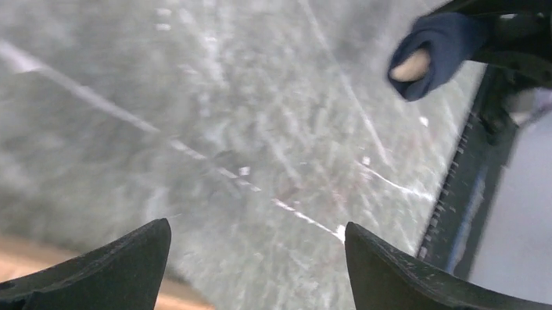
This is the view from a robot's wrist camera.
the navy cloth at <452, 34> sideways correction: 13.0 cm right.
